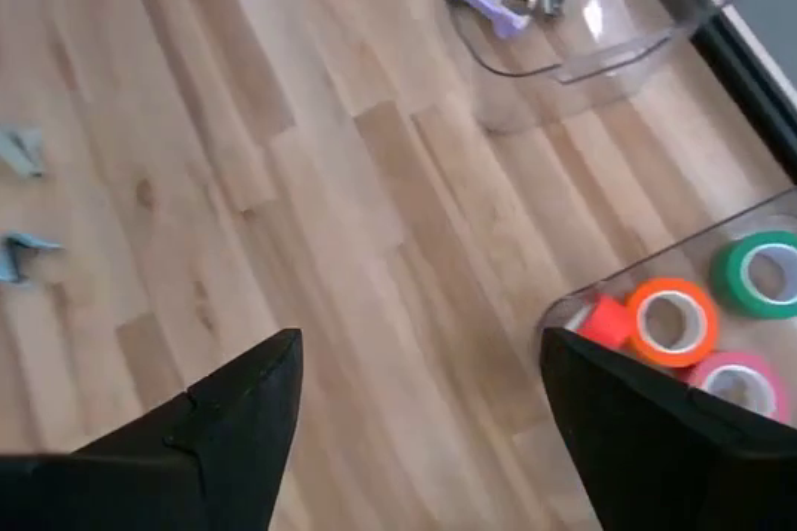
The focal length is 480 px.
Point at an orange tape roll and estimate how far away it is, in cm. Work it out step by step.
Pixel: (683, 353)
Edge pixels: (672, 278), (672, 366)
Size in the image = 366 − 278 = 88 px
Real size ≈ 6.0 cm
Distance from the camera = focal length × real size ÷ size in the image = 480 × 6.0 ÷ 88 = 32.7 cm
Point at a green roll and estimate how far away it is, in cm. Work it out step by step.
Pixel: (782, 247)
Edge pixels: (768, 232), (768, 319)
Size in the image = 319 − 232 = 87 px
Real size ≈ 6.0 cm
Distance from the camera = focal length × real size ÷ size in the image = 480 × 6.0 ÷ 87 = 33.1 cm
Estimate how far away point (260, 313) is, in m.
0.397
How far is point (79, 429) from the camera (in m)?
0.399
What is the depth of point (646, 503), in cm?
7.2
